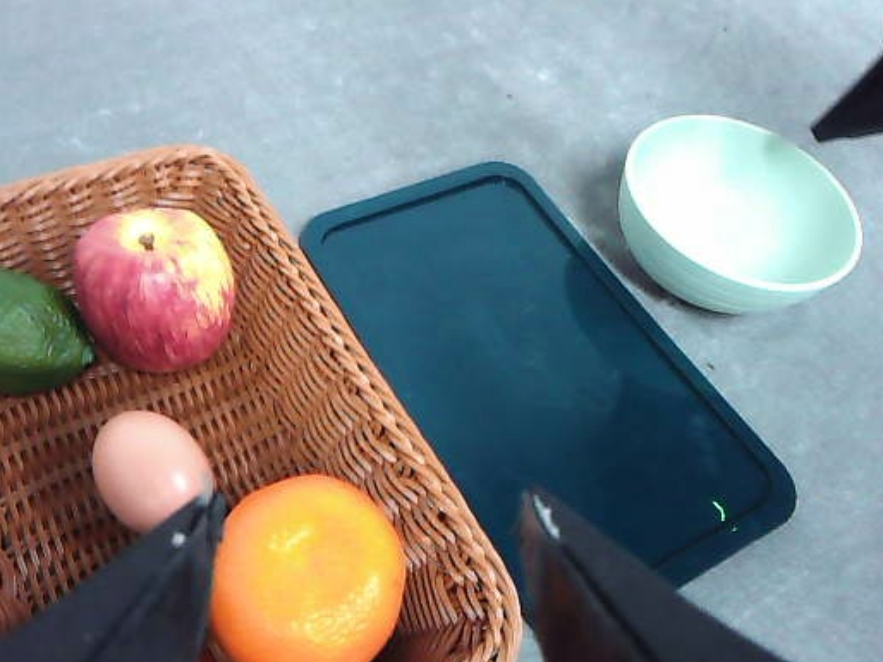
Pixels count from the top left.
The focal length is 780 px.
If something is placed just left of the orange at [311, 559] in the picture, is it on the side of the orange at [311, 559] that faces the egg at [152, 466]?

yes

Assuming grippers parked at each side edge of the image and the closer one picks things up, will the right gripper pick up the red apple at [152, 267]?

no

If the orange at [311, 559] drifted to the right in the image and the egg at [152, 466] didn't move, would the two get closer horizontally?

no

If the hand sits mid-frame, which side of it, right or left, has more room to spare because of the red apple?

right

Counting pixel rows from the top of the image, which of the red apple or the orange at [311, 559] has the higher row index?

the orange

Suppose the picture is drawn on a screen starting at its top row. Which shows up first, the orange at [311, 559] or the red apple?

the red apple

